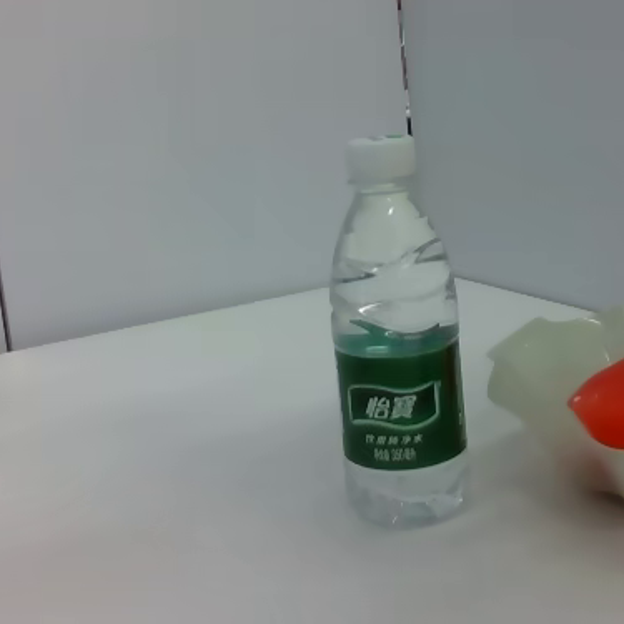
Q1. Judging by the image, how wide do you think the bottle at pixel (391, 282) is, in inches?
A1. About 2.3 inches.

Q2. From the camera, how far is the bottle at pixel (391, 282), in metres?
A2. About 0.456 metres.

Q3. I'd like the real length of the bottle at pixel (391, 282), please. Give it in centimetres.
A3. About 18.1 centimetres.

